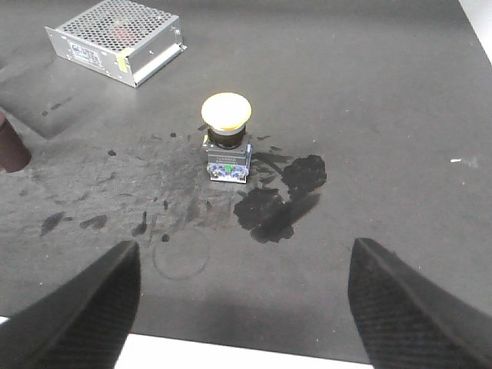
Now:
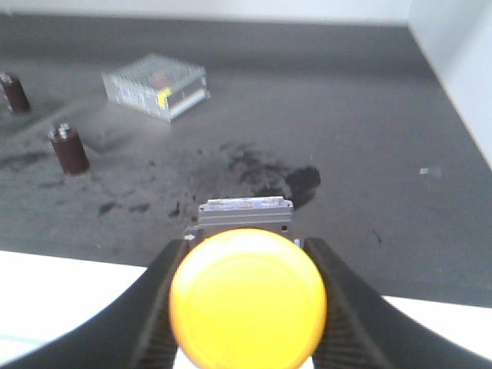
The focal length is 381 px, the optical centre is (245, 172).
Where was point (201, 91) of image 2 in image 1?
[175, 43]
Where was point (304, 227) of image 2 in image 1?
[307, 249]
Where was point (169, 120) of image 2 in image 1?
[134, 85]
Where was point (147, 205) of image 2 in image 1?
[105, 217]
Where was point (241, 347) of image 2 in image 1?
moved
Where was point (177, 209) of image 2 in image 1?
[143, 222]
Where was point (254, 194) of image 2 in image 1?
[242, 199]
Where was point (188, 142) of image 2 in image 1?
[159, 119]
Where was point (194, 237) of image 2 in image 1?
moved
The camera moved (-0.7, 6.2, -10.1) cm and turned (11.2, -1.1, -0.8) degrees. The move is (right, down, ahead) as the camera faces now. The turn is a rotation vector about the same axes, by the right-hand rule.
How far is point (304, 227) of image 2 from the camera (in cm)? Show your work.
Match in image 1: (307, 249)
Lens distortion: small
Corrected for the turn = (307, 249) rotated by (-11.2, 1.1, 0.8) degrees = (317, 332)
Disparity in y = 332 − 227 = 105 px
Pixels from centre = 332 − 172 = 160 px
Depth = (focal length × move down − pixels from centre × move ahead) / disparity = (381 × 6.2 − 160 × (-10.1)) / 105 = (2362.2 − (-1616)) / 105 = 3978.2 / 105 = 37.9 cm
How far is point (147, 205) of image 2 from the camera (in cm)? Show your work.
Match in image 1: (105, 217)
Lens distortion: small
Corrected for the turn = (105, 217) rotated by (-11.2, 1.1, 0.8) degrees = (106, 293)
Disparity in y = 293 − 205 = 88 px
Pixels from centre = 293 − 172 = 121 px
Depth = (focal length × move down − pixels from centre × move ahead) / disparity = (381 × 6.2 − 121 × (-10.1)) / 88 = (2362.2 − (-1222.1)) / 88 = 3584.3 / 88 = 40.7 cm
